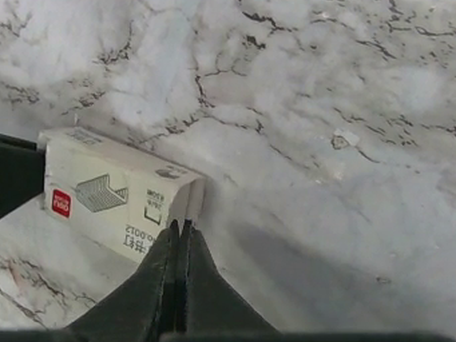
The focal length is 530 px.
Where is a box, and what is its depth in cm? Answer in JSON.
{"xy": [112, 191], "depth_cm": 16.5}
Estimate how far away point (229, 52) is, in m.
0.154
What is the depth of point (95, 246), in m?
0.201
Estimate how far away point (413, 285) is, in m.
0.134
